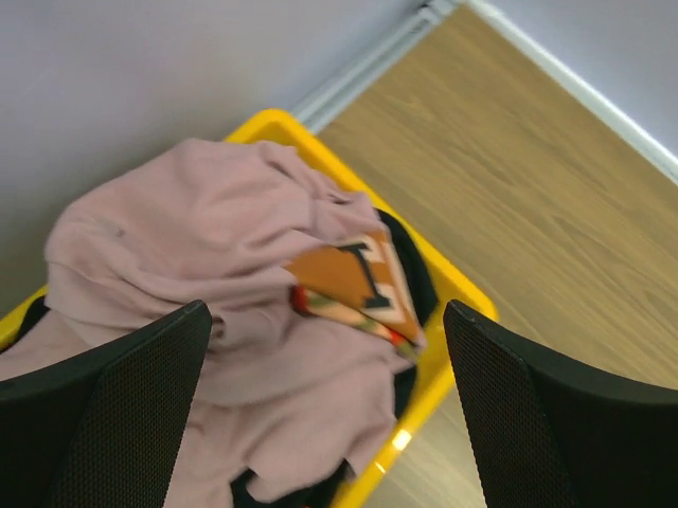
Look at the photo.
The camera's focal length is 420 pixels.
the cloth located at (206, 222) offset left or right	Left by 6.5 centimeters
